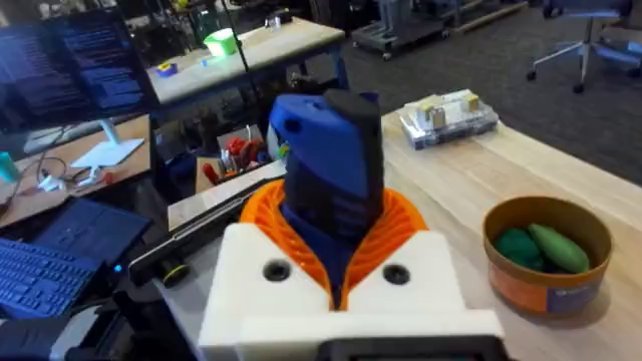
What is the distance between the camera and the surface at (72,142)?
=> ~171.7 centimetres.
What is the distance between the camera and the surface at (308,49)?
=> ~241.4 centimetres.
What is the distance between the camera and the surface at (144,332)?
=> ~32.5 centimetres.
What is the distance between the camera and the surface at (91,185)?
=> ~133.2 centimetres.
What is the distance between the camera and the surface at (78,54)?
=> ~131.3 centimetres.
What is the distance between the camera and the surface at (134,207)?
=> ~151.8 centimetres.
